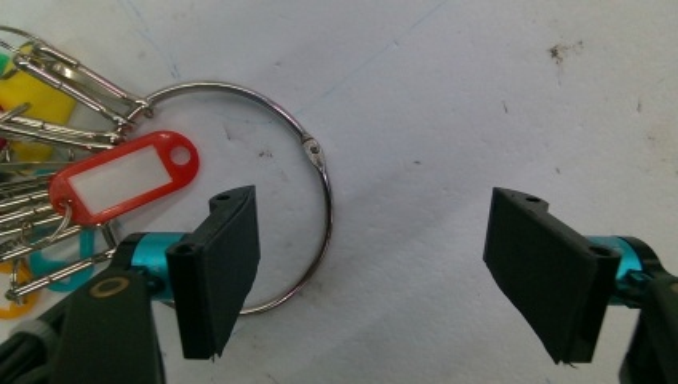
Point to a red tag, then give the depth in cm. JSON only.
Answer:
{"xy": [123, 176], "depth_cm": 11.8}

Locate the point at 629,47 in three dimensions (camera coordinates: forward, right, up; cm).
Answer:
(12.7, 10.7, 5.4)

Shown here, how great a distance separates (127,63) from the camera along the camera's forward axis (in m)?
0.12

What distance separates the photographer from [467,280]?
0.14 meters

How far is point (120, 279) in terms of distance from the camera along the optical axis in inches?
2.51

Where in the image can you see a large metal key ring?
(320, 172)

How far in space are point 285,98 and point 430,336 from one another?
108 millimetres

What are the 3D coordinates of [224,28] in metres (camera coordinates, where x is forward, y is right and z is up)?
(0.123, -0.041, 0.058)

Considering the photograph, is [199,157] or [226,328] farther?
[199,157]

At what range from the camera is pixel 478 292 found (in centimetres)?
13.6

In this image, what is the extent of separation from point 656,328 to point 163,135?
13.6cm

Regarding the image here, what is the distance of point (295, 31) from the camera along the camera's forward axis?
0.406 feet

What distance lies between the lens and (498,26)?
0.411 feet

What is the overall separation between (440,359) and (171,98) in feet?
0.47

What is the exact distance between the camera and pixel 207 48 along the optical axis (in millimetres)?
123

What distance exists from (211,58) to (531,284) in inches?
4.77

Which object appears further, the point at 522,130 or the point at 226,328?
the point at 522,130

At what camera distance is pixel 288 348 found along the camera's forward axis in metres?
0.14
